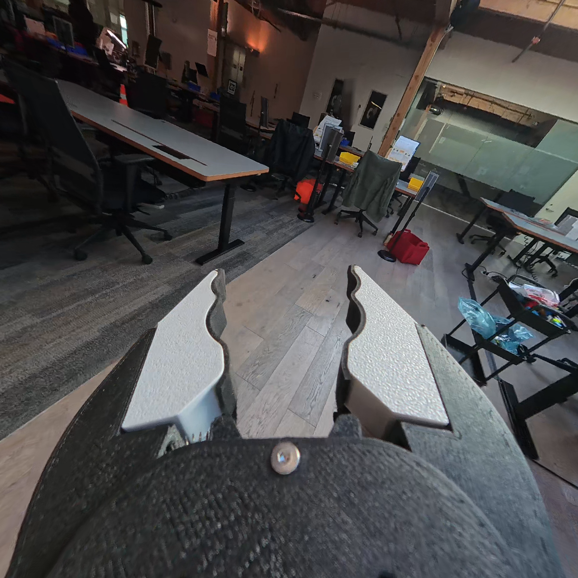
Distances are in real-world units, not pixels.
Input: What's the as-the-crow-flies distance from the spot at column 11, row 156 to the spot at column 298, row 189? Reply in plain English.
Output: I'd say 3.2 metres.
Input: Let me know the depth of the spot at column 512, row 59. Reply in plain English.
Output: About 4.8 metres from the camera.
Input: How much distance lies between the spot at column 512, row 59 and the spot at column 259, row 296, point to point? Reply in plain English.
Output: My estimate is 7.2 metres.
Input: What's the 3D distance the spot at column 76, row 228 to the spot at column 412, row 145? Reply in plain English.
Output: approx 4.0 metres
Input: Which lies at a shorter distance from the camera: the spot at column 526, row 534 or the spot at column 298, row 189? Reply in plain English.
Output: The closer one is the spot at column 526, row 534.
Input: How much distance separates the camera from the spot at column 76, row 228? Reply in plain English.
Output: Approximately 1.9 metres.
